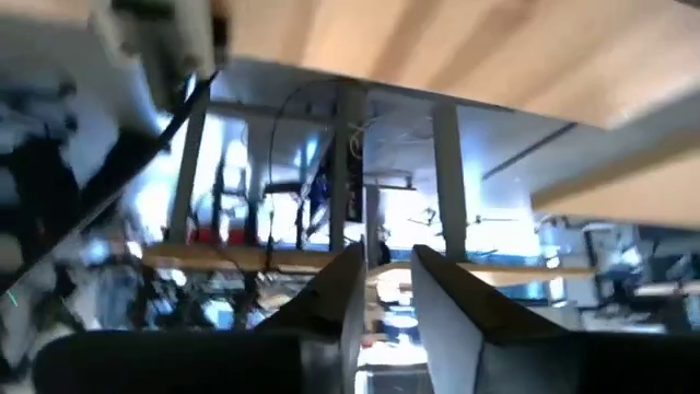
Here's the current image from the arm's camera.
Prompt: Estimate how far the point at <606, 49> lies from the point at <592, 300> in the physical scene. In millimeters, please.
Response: 3792 millimeters

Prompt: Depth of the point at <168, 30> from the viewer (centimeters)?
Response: 15.8 centimeters

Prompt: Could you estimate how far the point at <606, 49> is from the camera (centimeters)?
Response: 21.1 centimeters

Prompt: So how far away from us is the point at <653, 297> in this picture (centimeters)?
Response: 267.2 centimeters

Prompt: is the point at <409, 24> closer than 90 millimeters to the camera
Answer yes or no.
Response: no

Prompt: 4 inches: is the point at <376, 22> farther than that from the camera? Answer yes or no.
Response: yes

